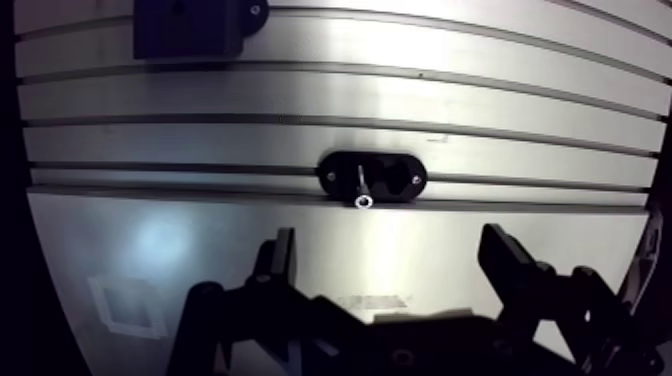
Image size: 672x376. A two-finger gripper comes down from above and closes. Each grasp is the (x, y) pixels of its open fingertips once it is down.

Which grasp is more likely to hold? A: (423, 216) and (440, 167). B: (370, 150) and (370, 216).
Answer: B

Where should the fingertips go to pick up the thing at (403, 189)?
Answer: [[353, 171], [391, 206]]

